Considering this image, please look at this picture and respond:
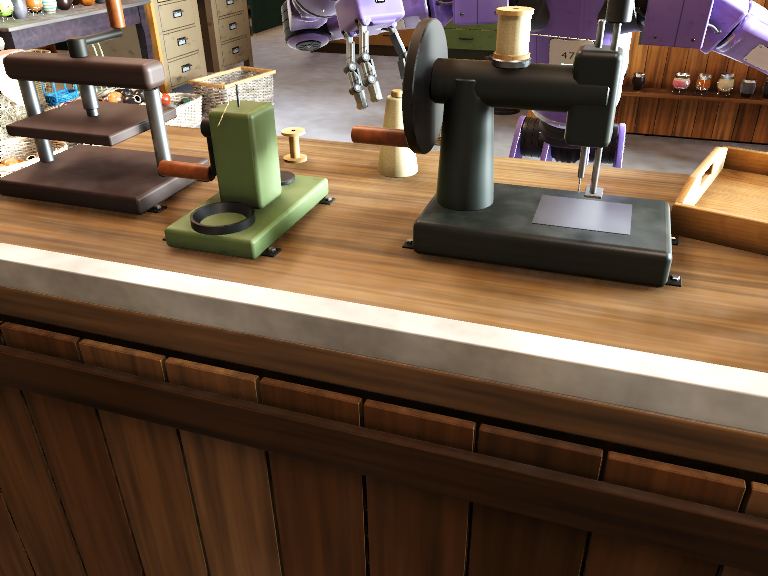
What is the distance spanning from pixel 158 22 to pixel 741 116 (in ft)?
12.775

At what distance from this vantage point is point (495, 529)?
0.732 metres

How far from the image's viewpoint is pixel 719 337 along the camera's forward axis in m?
0.720

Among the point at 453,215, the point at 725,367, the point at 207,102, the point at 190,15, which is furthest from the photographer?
the point at 190,15

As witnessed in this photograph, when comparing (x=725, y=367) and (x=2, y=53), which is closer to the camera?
(x=725, y=367)

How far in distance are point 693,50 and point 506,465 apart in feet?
12.743

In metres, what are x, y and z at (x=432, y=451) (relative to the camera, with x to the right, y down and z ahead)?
(0.050, 0.168, 0.690)

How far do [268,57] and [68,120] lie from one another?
19.124 feet

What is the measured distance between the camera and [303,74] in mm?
5834

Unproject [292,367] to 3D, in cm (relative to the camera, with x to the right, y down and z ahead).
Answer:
(-10.0, 8.7, 73.7)

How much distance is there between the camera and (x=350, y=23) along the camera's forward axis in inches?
43.43

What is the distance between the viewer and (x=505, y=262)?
856 mm

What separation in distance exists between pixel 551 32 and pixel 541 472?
1.006 m

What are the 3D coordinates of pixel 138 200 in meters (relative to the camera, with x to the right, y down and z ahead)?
(-0.371, -0.132, 1.015)

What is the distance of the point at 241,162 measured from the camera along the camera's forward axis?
36.58 inches

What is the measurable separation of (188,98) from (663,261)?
4328mm

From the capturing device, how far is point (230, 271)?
0.866 meters

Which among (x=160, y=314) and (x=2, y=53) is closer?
(x=160, y=314)

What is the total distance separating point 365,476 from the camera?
2.603 feet

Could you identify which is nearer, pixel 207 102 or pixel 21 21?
pixel 21 21

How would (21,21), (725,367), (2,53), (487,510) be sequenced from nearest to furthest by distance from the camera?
(725,367), (487,510), (2,53), (21,21)

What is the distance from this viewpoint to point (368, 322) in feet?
2.235

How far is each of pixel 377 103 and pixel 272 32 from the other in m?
3.521
